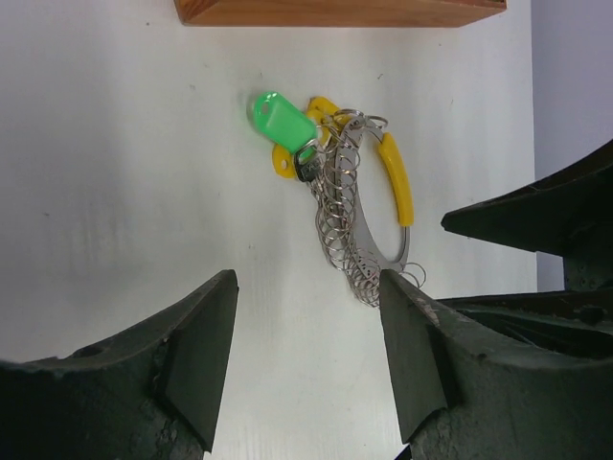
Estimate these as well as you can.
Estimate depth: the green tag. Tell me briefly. The z-distance from the camera to the green tag is 0.195m.
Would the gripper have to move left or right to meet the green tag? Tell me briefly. To reach the green tag, the hand has to go left.
